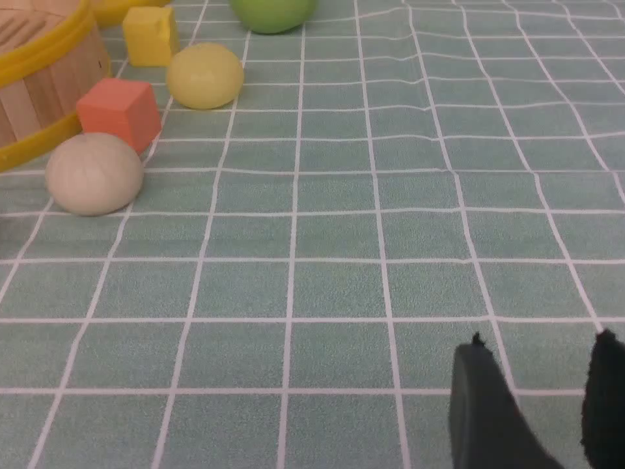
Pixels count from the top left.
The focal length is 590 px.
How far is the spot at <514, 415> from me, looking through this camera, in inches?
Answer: 3.5 inches or so.
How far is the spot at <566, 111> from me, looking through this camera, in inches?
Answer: 15.6 inches or so.
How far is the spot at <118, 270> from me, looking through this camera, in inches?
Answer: 12.8 inches or so.
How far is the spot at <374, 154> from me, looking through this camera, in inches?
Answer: 14.9 inches or so.
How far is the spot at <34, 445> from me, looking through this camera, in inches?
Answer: 9.8 inches or so.
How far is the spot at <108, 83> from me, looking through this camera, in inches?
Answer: 15.8 inches or so.
